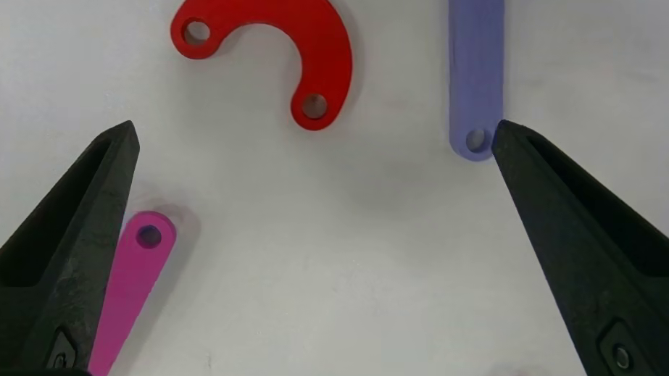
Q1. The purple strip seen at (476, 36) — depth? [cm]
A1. Somewhere near 17.1 cm.

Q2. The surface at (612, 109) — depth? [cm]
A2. Somewhere near 19.4 cm.

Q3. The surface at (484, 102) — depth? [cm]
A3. Somewhere near 17.8 cm.

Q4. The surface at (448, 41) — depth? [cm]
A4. Somewhere near 17.8 cm.

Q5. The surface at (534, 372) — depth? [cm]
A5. Somewhere near 22.5 cm.

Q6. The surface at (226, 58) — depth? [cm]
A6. Somewhere near 16.9 cm.

